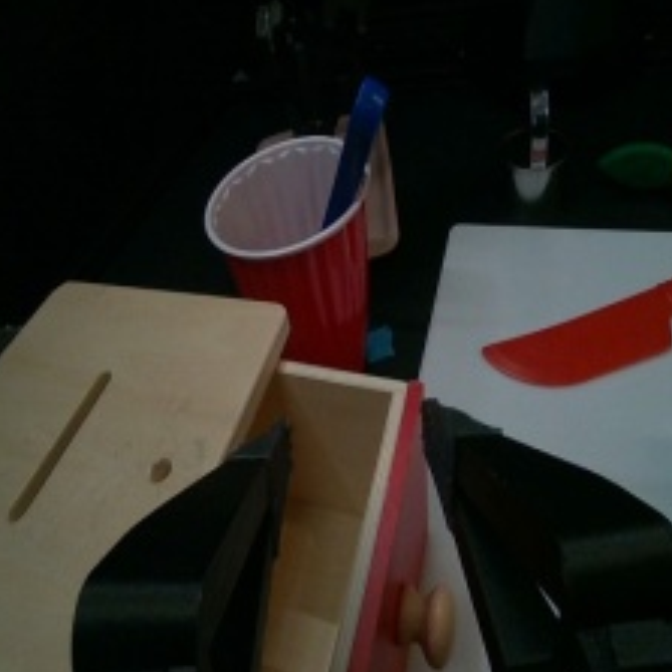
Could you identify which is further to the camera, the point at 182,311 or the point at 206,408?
the point at 182,311

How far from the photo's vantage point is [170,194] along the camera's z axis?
528 mm

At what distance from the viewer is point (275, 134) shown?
1.818ft

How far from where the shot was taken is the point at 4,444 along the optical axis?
0.20 m

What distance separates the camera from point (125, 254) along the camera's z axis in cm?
47.7

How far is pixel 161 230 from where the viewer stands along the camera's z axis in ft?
1.60

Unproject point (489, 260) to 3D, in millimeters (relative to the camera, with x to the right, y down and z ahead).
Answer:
(114, -42, 343)

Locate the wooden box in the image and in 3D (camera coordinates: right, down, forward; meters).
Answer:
[143, 423], at (-0.077, 0.026, 0.186)

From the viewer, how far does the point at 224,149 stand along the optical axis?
22.24 inches

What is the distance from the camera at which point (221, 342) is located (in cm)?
20.2

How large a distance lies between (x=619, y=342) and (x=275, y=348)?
20.8cm

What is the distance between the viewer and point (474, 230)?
1.206 ft

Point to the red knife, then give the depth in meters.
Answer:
(607, 314), 0.284 meters

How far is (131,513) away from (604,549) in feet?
0.49

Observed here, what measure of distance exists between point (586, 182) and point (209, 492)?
14.76 inches

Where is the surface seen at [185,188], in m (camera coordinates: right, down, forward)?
(-0.169, -0.124, 0.530)

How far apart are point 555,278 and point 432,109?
0.24m

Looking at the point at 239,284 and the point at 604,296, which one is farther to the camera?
the point at 604,296

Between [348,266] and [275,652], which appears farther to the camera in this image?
[348,266]
